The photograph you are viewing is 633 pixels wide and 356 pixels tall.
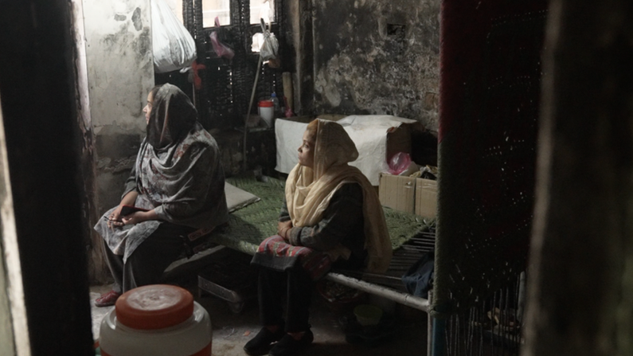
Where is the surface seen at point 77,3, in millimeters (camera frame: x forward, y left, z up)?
(3849, 1436, 1049)

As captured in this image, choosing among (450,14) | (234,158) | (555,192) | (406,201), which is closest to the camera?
(555,192)

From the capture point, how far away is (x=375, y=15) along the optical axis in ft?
16.3

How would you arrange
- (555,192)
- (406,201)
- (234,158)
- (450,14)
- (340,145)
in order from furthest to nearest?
(234,158)
(406,201)
(340,145)
(450,14)
(555,192)

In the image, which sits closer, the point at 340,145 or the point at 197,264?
the point at 340,145

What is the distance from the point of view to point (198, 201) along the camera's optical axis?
12.4 ft

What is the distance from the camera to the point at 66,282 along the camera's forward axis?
1040 millimetres

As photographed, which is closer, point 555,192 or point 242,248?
point 555,192

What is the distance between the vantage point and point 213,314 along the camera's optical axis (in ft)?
12.9

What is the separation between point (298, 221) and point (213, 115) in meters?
1.94

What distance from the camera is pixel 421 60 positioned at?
187 inches

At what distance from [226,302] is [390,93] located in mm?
2036

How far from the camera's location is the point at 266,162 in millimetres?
5310

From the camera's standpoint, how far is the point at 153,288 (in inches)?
64.7

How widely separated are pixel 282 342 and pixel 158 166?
4.25 ft

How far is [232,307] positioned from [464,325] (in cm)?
155

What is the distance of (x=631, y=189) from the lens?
15.7 inches

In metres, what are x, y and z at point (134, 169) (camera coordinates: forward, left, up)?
(4.12, 1.17, 0.06)

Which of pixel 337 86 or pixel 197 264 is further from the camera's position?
pixel 337 86

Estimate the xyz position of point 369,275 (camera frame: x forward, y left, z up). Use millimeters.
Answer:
(3343, -275, -502)

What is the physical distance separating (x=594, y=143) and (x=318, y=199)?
300 centimetres

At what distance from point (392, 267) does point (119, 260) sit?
65.0 inches

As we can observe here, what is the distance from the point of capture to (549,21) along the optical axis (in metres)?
0.39
